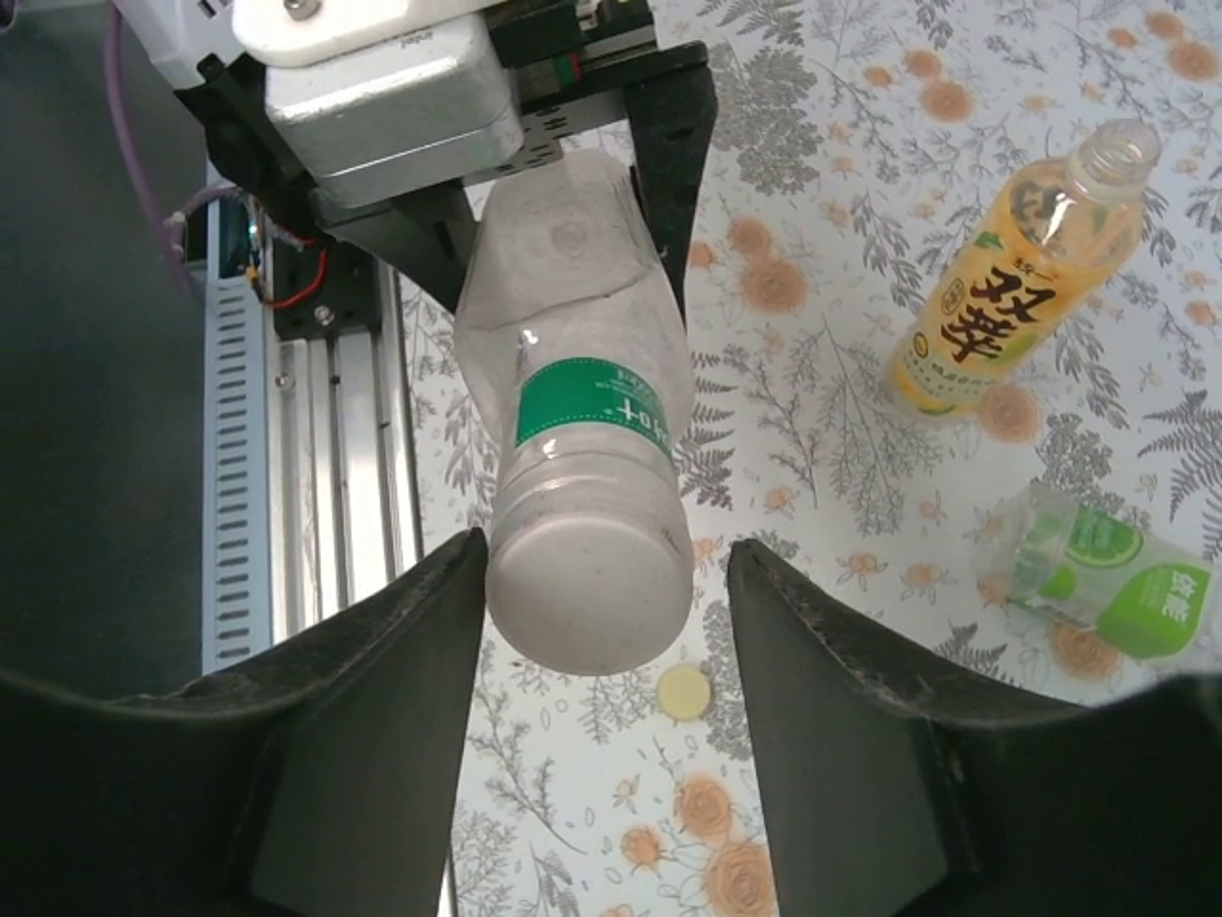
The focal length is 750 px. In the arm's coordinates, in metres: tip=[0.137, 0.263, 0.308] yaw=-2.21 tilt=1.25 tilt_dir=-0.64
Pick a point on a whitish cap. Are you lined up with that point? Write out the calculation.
Whitish cap: pixel (589, 581)
Where the gripper would land if lowered vertically: (605, 552)
Gap right in the picture ≈ -0.003 m
Gap up in the picture ≈ -0.008 m
Picture right, in the arm's axes = (cos(yaw), sin(yaw)) = (cos(-2.21), sin(-2.21)) = (-0.597, -0.803)
Picture up, in the arm's axes = (-sin(yaw), cos(yaw)) = (0.803, -0.597)
Move = gap right * picture right + gap up * picture up = -0.003 * (-0.597, -0.803) + (-0.008) * (0.803, -0.597) = (-0.005, 0.007) m
Target = tip + move = (0.137, 0.263) + (-0.005, 0.007) = (0.132, 0.270) m
Length of the move = sqrt((-0.005)^2 + 0.007^2) = 0.009 m
Lined up (within 0.02 m)? 0.009 < 0.02, so yes
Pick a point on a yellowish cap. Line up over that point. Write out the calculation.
Yellowish cap: pixel (678, 686)
Where the gripper would land if lowered vertically: (605, 552)
Gap right in the picture ≈ 0.039 m
Gap up in the picture ≈ 0.000 m
Picture right, in the arm's axes = (cos(yaw), sin(yaw)) = (cos(-2.21), sin(-2.21)) = (-0.597, -0.803)
Picture up, in the arm's axes = (-sin(yaw), cos(yaw)) = (0.803, -0.597)
Move = gap right * picture right + gap up * picture up = 0.039 * (-0.597, -0.803) + 0.000 * (0.803, -0.597) = (-0.023, -0.031) m
Target = tip + move = (0.137, 0.263) + (-0.023, -0.031) = (0.114, 0.232) m
Length of the move = sqrt((-0.023)^2 + (-0.031)^2) = 0.039 m
Already lined up (within 0.02 m)? 0.039 >= 0.02, so no
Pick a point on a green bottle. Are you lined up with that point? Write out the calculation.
Green bottle: pixel (1096, 574)
Where the gripper would land if lowered vertically: (605, 552)
Gap right in the picture ≈ 0.253 m
Gap up in the picture ≈ 0.051 m (measured in the arm's xy plane; from this camera angle, the point appears below the landing spot)
Picture right, in the arm's axes = (cos(yaw), sin(yaw)) = (cos(-2.21), sin(-2.21)) = (-0.597, -0.803)
Picture up, in the arm's axes = (-sin(yaw), cos(yaw)) = (0.803, -0.597)
Move = gap right * picture right + gap up * picture up = 0.253 * (-0.597, -0.803) + 0.051 * (0.803, -0.597) = (-0.110, -0.234) m
Target = tip + move = (0.137, 0.263) + (-0.110, -0.234) = (0.027, 0.029) m
Length of the move = sqrt((-0.110)^2 + (-0.234)^2) = 0.259 m
Lined up (within 0.02 m)? 0.259 >= 0.02, so no
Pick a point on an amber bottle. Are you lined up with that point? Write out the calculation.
Amber bottle: pixel (1012, 270)
Where the gripper would land if lowered vertically: (605, 552)
Gap right in the picture ≈ 0.183 m
Gap up in the picture ≈ 0.168 m
Picture right, in the arm's axes = (cos(yaw), sin(yaw)) = (cos(-2.21), sin(-2.21)) = (-0.597, -0.803)
Picture up, in the arm's axes = (-sin(yaw), cos(yaw)) = (0.803, -0.597)
Move = gap right * picture right + gap up * picture up = 0.183 * (-0.597, -0.803) + 0.168 * (0.803, -0.597) = (0.026, -0.247) m
Target = tip + move = (0.137, 0.263) + (0.026, -0.247) = (0.163, 0.016) m
Length of the move = sqrt(0.026^2 + (-0.247)^2) = 0.248 m
Lined up (within 0.02 m)? 0.248 >= 0.02, so no
